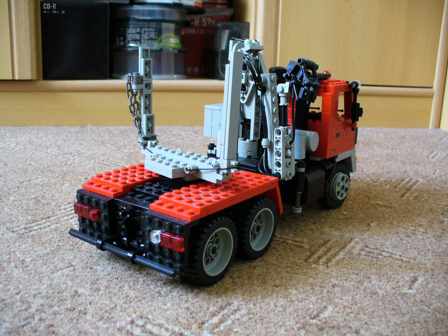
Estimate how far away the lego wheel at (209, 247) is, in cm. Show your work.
Endpoints: (214, 217), (214, 283)
True span ≈ 4.1 cm
Span in the image = 283 - 217 = 66 px
Focal length ≈ 480 px
Distance = focal length * true span / span in the image = 480 * 4.1 / 66 = 29.8 cm
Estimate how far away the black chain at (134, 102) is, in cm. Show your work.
Endpoints: (129, 73), (140, 139)
True span ≈ 5.0 cm
Span in the image = sqrt((140 - 129)^2 + (139 - 73)^2) = 67 px
Distance = focal length * true span / span in the image = 480 * 5.0 / 67 = 35.8 cm
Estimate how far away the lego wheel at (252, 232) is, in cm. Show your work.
Endpoints: (254, 197), (254, 259)
True span ≈ 4.4 cm
Span in the image = 259 - 197 = 62 px
Distance = focal length * true span / span in the image = 480 * 4.4 / 62 = 34.1 cm
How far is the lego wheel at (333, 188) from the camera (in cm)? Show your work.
Endpoints: (345, 165), (324, 208)
True span ≈ 4.5 cm
Span in the image = sqrt((345 - 324)^2 + (208 - 165)^2) = 48 px
Distance = focal length * true span / span in the image = 480 * 4.5 / 48 = 45.0 cm
